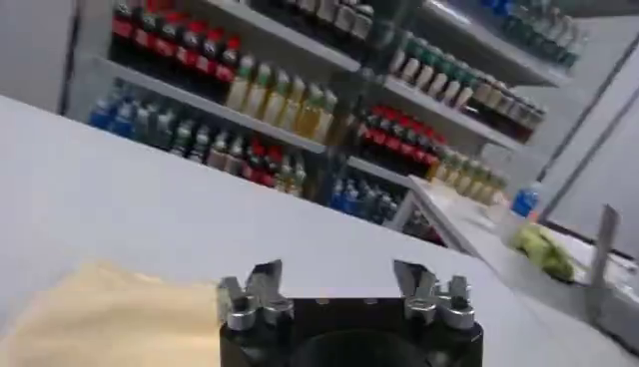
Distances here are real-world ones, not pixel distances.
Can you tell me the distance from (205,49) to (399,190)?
1116 mm

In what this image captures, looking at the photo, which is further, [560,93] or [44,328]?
[560,93]

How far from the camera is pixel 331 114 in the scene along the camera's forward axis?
1.380 meters

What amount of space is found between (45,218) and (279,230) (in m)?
0.281

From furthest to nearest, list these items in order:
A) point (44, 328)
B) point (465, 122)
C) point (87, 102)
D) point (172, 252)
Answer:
1. point (465, 122)
2. point (87, 102)
3. point (172, 252)
4. point (44, 328)

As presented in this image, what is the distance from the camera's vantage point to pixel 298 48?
4.867 ft

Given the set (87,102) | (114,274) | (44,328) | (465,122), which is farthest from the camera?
(465,122)

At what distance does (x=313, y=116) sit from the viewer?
53.94 inches

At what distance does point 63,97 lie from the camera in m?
1.080

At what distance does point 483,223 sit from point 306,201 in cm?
79.7

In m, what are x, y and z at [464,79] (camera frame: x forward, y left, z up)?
(1.458, -0.641, 0.483)

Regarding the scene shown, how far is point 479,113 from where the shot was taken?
5.143 feet

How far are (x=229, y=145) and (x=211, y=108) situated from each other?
0.200 m

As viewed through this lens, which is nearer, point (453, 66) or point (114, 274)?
point (114, 274)

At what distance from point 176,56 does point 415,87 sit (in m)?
0.970

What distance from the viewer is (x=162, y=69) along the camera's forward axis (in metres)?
1.242

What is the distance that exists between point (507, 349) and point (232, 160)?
3.672ft

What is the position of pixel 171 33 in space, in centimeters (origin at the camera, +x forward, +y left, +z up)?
(116.3, 53.1, 54.9)

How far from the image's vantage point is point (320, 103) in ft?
4.481

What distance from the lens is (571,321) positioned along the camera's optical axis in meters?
0.712

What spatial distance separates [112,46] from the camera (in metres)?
1.168

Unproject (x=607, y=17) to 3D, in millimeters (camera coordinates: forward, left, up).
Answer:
(1549, -1352, 803)

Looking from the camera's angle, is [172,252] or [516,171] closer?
[172,252]
